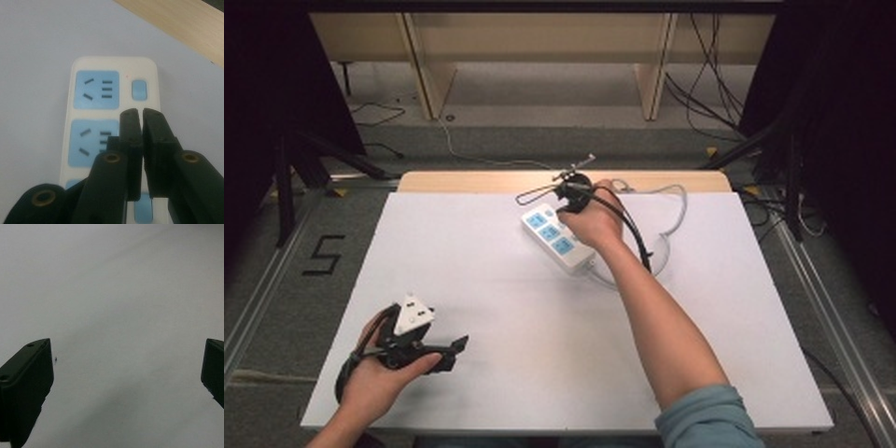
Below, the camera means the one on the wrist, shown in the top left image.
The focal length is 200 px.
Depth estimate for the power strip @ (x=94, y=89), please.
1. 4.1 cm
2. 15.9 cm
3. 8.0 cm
2. 15.9 cm
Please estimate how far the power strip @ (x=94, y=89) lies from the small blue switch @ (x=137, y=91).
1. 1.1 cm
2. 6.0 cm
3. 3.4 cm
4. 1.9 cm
3. 3.4 cm
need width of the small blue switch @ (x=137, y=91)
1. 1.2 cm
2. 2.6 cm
1. 1.2 cm
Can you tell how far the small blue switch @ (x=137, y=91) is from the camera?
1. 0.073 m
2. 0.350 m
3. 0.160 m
3. 0.160 m
